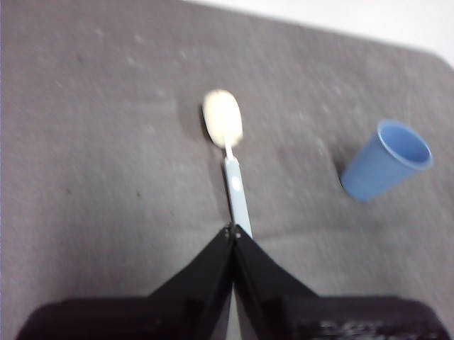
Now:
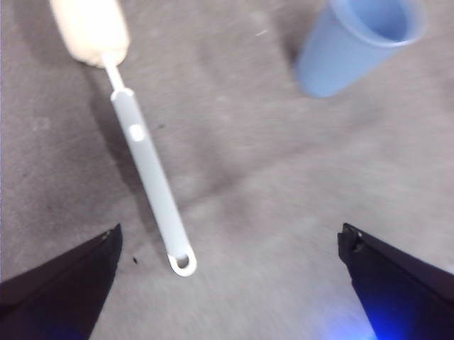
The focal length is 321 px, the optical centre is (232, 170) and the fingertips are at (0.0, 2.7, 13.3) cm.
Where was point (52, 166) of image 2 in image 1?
[180, 192]
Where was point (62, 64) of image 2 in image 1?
[197, 139]
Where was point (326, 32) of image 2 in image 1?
[369, 153]
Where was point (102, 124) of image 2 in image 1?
[213, 177]
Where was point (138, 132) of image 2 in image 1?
[237, 184]
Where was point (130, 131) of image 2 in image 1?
[232, 182]
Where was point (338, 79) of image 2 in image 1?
[374, 186]
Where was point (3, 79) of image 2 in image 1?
[162, 138]
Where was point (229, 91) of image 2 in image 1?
[295, 179]
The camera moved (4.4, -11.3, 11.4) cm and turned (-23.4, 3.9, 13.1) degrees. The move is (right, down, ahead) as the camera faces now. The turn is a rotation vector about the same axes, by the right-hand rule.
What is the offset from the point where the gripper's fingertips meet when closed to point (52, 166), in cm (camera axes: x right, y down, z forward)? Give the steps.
In image 1: (180, 192)
Lens distortion: small
Without the rotation = (180, 192) rotated by (23.4, -3.9, -13.1) degrees = (145, 72)
Shift in y = 72 - 166 = -94 px
Pixels from centre = 72 - 170 = -98 px
Depth = (focal length * move down - pixels from centre * move ahead) / shift = (321 * (-11.3) - (-98) * 11.4) / (-94) = (-3627.3 - (-1117.2)) / (-94) = -2510.1 / (-94) = 26.7 cm
Right of the camera ≈ -14.8 cm
Down from the camera ≈ -0.3 cm
From the fingertips = (right, down, depth) - fingertips = (-14.8, -0.3, 26.7) - (0.0, 2.7, 13.3) = (-14.8, -3.0, 13.4) cm
If I closed now, would that point be between the fingertips? no
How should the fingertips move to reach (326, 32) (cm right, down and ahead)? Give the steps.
In image 1: (369, 153)
Lens distortion: small
Without the rotation = (369, 153) rotated by (23.4, -3.9, -13.1) degrees = (336, -19)
Shift in y = -19 - 32 = -51 px
Pixels from centre = -19 - 170 = -189 px
Depth = (focal length * move down - pixels from centre * move ahead) / shift = (321 * (-11.3) - (-189) * 11.4) / (-51) = (-3627.3 - (-2154.6)) / (-51) = -1472.7 / (-51) = 28.9 cm
Right of the camera = (x - centre x) * depth / focal length = (326 - 232) * 28.9 / 321 = 8.5 cm
Down from the camera = (y - centre y) * depth / focal length = (32 - 170) * 28.9 / 321 = -12.4 cm
From the fingertips = (right, down, depth) - fingertips = (8.5, -12.4, 28.9) - (0.0, 2.7, 13.3) = (8.5, -15.1, 15.6) cm
If I closed now, would that point be between the fingertips? no
